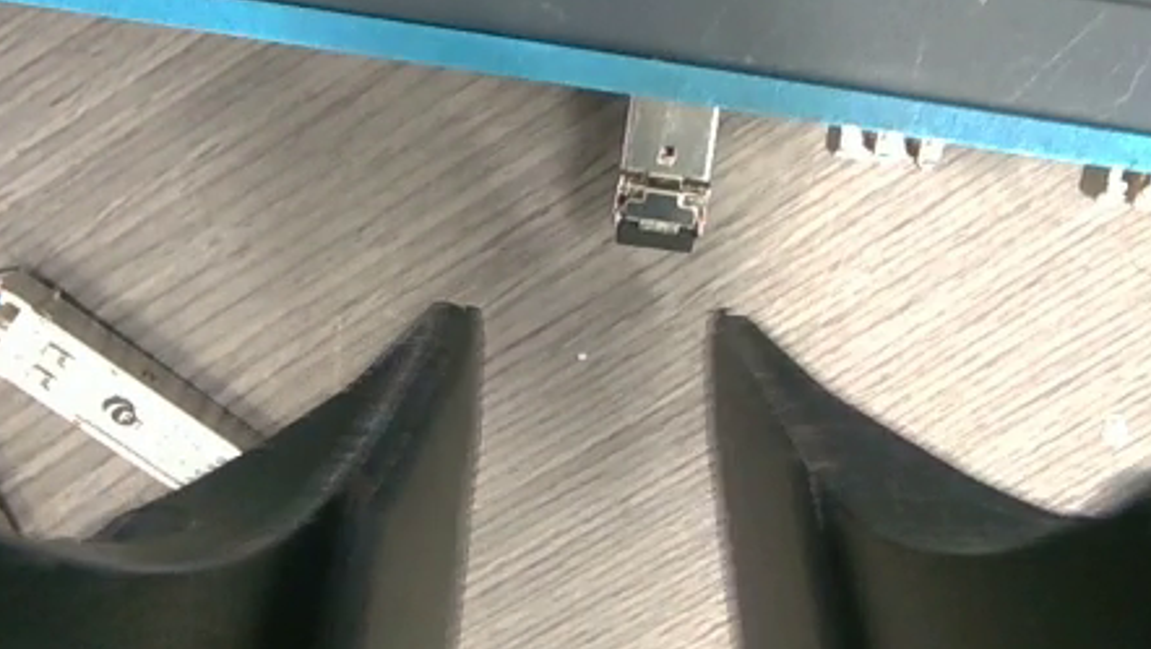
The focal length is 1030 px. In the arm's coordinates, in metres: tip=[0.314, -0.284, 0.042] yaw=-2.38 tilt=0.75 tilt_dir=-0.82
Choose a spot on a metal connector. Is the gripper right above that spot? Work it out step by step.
Metal connector: pixel (667, 165)
Where the gripper would land: (591, 298)
Error right in the image ≈ 0.012 m
Error up in the image ≈ 0.023 m
Image right, in the arm's axes = (cos(yaw), sin(yaw)) = (cos(-2.38), sin(-2.38)) = (-0.724, -0.690)
Image up, in the arm's axes = (-sin(yaw), cos(yaw)) = (0.690, -0.724)
Move = error right * image right + error up * image up = 0.012 * (-0.724, -0.690) + 0.023 * (0.690, -0.724) = (0.007, -0.025) m
Target = tip + move = (0.314, -0.284) + (0.007, -0.025) = (0.321, -0.309) m
Distance to move = sqrt(0.007^2 + (-0.025)^2) = 0.026 m
Lined up (within 0.02 m)? 0.026 >= 0.02, so no
